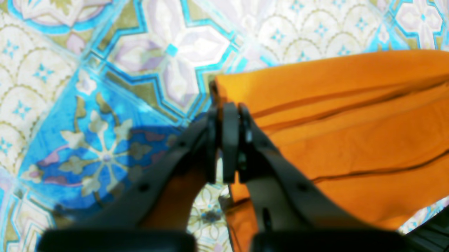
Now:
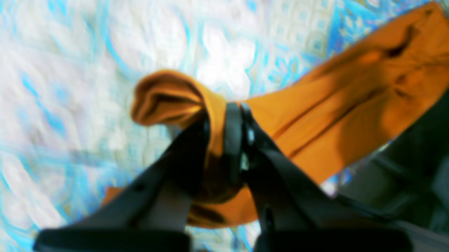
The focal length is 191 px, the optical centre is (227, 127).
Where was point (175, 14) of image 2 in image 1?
out of view
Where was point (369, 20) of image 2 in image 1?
out of view
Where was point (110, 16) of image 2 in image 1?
out of view
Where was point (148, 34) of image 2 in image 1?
out of view
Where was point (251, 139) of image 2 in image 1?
on the gripper
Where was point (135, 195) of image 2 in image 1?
on the gripper
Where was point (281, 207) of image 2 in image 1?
on the gripper
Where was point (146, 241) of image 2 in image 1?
on the gripper
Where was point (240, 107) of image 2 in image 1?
on the gripper
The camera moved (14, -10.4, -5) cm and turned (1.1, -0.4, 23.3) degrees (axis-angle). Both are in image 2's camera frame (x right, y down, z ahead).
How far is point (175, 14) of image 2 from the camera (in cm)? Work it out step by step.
Same point in image 1: out of view, so can't triangulate
Depth: about 21.2 cm
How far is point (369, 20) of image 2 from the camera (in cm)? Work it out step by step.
Same point in image 1: out of view, so can't triangulate
Depth: about 27.1 cm
